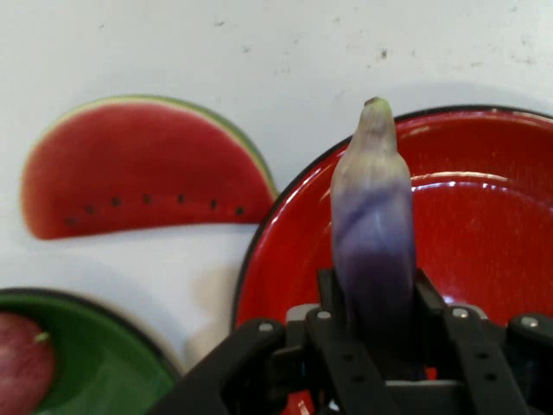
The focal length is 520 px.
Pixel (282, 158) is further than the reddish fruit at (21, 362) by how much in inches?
1.8 inches
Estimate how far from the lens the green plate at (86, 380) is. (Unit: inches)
11.7 inches
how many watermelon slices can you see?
there's just one.
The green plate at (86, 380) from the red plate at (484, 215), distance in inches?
9.5 inches
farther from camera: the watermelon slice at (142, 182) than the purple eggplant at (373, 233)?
Yes
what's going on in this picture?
a black gripper is holding a purple eggplant over a red dish on a white surface, with a watermelon slice and part of a green dish nearby.
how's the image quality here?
bright but a bit soft and grainy
